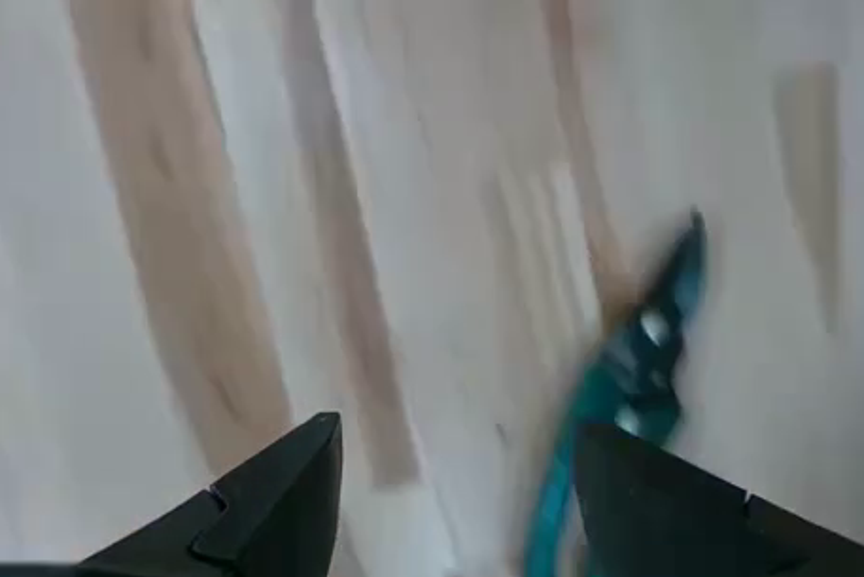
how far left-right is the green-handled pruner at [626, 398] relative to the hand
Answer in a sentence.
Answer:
The left/right displacement of the green-handled pruner at [626, 398] relative to the tool tip is 3.1 in to the right.
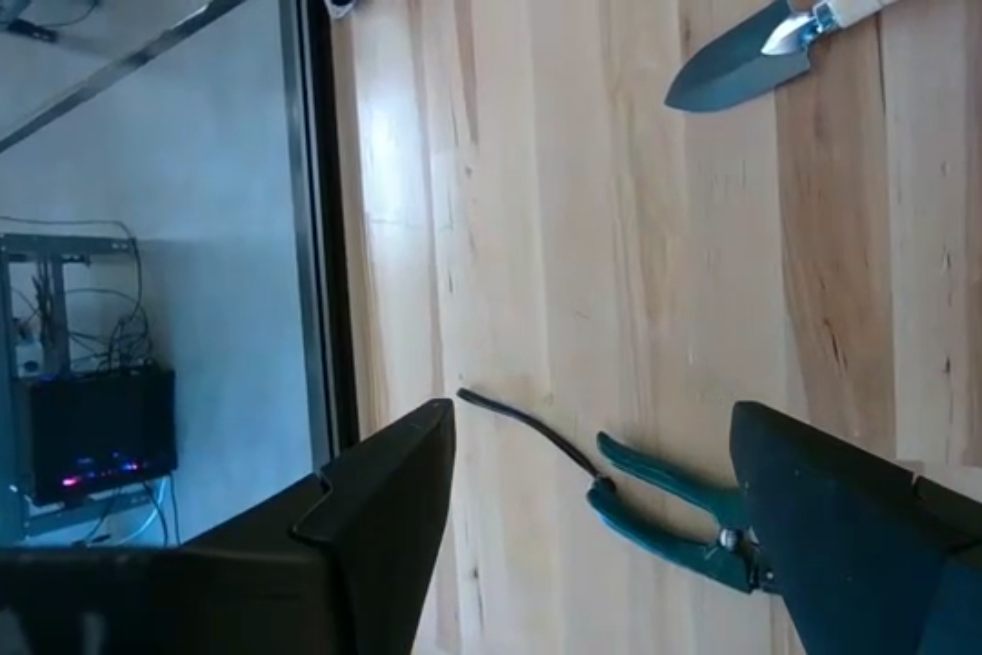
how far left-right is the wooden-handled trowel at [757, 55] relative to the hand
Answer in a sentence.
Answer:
The left/right displacement of the wooden-handled trowel at [757, 55] relative to the tool tip is 3.6 in to the right.
